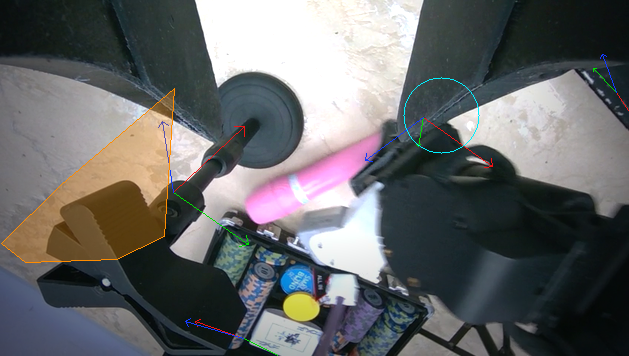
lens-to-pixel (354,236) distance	232 mm
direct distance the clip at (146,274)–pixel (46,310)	554 mm
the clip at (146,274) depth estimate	121 mm
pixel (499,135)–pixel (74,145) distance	511 mm
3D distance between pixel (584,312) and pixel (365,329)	311 mm
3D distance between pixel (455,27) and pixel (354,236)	166 mm
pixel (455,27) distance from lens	90 mm
